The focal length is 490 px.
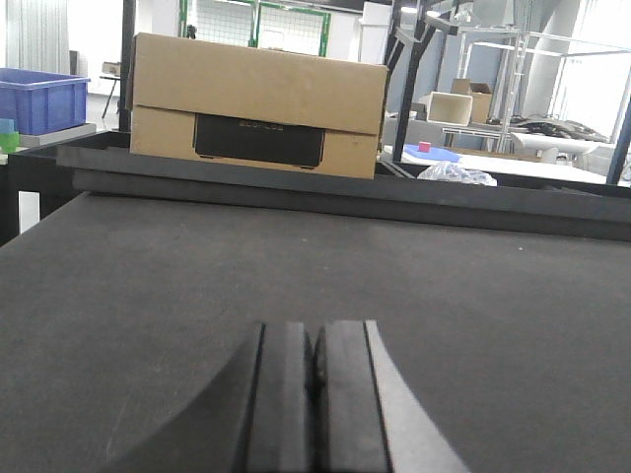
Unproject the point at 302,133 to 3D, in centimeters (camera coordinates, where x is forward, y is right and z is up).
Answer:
(91.0, -0.4, 15.3)

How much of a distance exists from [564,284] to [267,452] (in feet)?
2.49

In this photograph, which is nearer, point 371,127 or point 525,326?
point 525,326

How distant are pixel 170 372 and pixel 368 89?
25.98 inches

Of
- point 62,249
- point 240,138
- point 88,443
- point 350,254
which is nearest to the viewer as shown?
point 88,443

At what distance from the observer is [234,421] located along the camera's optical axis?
0.256 feet

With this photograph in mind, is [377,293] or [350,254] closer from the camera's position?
[377,293]

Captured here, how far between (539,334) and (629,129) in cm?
181.1

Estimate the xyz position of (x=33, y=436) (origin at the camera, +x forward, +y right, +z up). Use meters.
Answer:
(0.327, -0.181, -0.148)

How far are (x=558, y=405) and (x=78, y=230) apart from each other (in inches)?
24.93

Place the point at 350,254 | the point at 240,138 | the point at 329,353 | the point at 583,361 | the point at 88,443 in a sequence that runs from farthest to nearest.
the point at 240,138, the point at 350,254, the point at 583,361, the point at 88,443, the point at 329,353

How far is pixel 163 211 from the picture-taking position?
834 millimetres

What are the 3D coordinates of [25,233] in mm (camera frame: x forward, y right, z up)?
(681, -388, -25)

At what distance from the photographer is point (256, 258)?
0.67 metres

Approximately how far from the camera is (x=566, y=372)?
0.48 metres

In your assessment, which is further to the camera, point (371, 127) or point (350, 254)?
point (371, 127)

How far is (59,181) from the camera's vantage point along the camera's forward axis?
4.037 ft

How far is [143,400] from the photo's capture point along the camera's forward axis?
37.3 centimetres

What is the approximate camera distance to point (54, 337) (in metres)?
0.44

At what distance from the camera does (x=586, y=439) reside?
1.282ft

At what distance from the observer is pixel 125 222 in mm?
756

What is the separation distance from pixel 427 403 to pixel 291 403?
36.6cm

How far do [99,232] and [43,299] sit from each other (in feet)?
0.70
